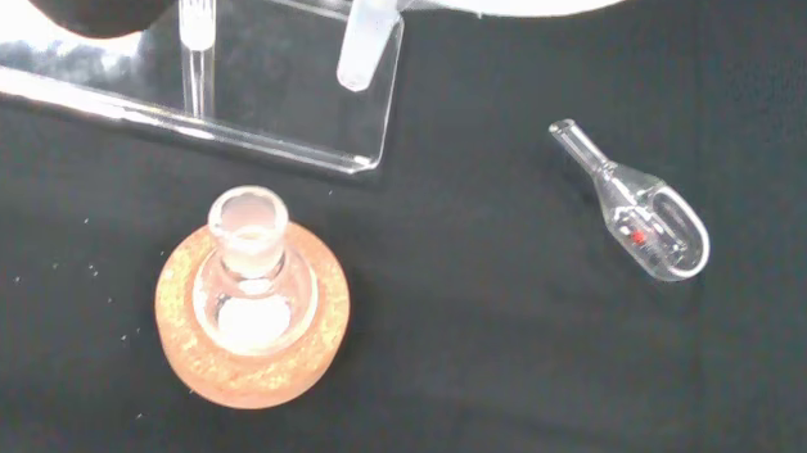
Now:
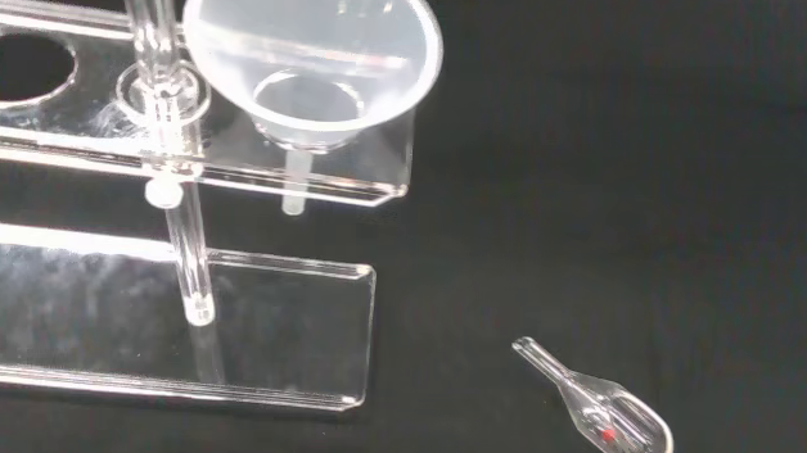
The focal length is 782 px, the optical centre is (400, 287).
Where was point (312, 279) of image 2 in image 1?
[329, 21]
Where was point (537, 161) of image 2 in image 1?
out of view
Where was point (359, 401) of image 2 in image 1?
[373, 163]
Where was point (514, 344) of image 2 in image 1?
[552, 126]
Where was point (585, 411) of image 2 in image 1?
[618, 209]
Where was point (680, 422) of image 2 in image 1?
[718, 228]
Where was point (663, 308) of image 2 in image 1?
[715, 113]
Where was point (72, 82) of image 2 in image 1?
out of view
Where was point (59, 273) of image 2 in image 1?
out of view
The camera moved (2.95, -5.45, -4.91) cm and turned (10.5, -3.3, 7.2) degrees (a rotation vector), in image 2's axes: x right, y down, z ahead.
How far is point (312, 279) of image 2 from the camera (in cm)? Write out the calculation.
Match in image 1: (329, 21)
Lens distortion: small
Corrected for the turn = (329, 21) rotated by (-10.5, 3.3, -7.2) degrees = (354, 181)
Parallax in y = 181 − 279 = -98 px
Pixels from centre = 181 − 287 = -106 px
Depth = (focal length × move down − pixels from centre × move ahead) / parallax = (782 × (-5.45) − (-106) × (-4.91)) / (-98) = (-4261.9 − 520.46) / (-98) = -4782.36 / (-98) = 48.8 cm
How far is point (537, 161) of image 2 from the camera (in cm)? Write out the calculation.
Match in image 1: out of view, so can't triangulate
Depth ≈ 56.3 cm
